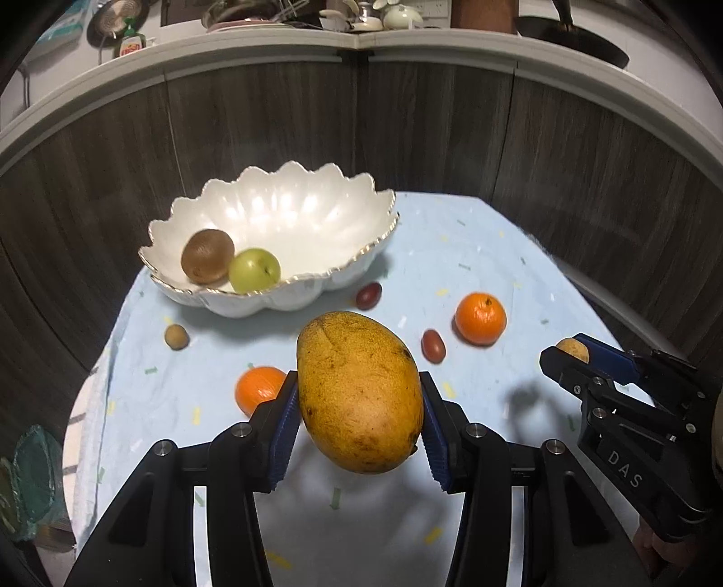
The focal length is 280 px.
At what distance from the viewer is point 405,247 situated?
332 mm

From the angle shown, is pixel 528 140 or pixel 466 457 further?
pixel 528 140

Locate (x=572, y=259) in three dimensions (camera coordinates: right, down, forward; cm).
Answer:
(39.7, -8.8, 39.6)

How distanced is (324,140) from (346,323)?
61.6 cm

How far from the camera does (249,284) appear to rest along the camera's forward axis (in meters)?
0.223

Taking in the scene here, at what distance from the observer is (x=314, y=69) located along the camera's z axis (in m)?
0.431

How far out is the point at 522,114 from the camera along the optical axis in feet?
1.064

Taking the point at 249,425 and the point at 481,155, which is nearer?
the point at 249,425

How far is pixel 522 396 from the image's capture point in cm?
18.8

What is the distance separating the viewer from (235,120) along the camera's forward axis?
401 millimetres

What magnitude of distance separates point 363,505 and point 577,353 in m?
0.158

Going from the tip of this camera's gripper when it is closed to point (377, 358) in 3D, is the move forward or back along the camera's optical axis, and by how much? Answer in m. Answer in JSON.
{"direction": "back", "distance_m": 0.034}

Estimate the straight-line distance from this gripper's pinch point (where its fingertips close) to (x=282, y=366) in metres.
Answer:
0.101

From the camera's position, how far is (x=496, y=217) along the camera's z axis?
0.395m

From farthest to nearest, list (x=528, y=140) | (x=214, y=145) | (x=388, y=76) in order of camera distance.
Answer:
1. (x=388, y=76)
2. (x=214, y=145)
3. (x=528, y=140)

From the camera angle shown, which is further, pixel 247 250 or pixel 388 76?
pixel 388 76

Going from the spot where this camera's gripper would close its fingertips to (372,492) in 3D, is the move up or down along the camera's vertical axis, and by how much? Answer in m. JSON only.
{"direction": "down", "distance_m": 0.080}

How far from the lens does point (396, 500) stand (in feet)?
0.457

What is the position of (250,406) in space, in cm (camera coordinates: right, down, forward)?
(-6.5, 6.0, 15.2)

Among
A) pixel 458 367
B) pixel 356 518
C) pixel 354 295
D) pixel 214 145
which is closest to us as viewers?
pixel 356 518

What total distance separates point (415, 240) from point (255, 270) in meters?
0.208

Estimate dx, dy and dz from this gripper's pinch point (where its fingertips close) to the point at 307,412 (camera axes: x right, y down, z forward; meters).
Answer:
(-0.017, 0.003, -0.037)

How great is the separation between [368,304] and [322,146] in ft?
1.671

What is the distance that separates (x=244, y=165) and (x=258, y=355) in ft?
1.446

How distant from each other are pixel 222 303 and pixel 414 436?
0.517ft

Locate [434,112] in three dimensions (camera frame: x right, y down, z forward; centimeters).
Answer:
(15.4, -39.1, 44.3)

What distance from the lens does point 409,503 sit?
138mm
